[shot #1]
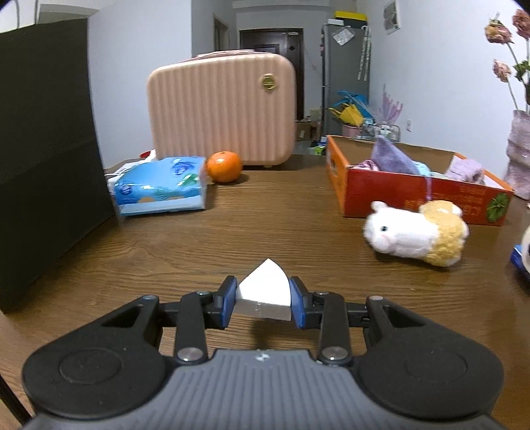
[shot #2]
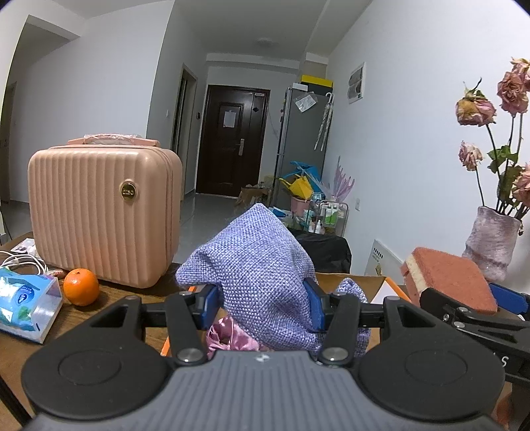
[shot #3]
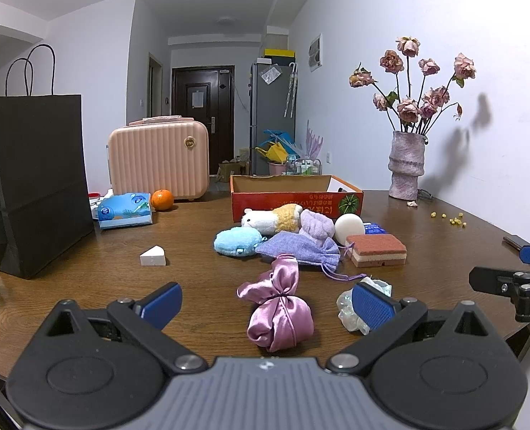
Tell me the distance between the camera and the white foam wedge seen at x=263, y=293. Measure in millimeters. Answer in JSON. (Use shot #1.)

{"result_mm": 144}

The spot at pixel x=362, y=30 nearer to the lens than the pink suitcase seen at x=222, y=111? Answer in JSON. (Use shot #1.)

{"result": false}

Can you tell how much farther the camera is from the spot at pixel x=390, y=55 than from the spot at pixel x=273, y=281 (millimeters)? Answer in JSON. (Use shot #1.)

{"result_mm": 1561}

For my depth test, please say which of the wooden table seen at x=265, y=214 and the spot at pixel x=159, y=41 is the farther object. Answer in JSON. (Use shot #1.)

{"result": "spot at pixel x=159, y=41"}

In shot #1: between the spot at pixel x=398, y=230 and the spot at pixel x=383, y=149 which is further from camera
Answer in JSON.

{"result": "spot at pixel x=383, y=149"}

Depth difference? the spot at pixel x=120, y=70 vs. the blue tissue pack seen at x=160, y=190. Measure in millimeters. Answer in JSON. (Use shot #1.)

{"result_mm": 1883}

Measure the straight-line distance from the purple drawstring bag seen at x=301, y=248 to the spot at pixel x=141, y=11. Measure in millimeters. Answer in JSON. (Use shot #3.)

{"result_mm": 3613}

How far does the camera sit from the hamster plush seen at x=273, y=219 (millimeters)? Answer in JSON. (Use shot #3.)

{"result_mm": 526}

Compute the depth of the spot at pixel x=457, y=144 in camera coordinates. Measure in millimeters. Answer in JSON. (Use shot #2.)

{"result_mm": 739}

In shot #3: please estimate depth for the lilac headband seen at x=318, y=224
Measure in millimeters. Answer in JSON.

{"result_mm": 473}

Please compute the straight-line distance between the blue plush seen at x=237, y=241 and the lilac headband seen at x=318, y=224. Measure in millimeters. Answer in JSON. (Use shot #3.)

{"result_mm": 146}

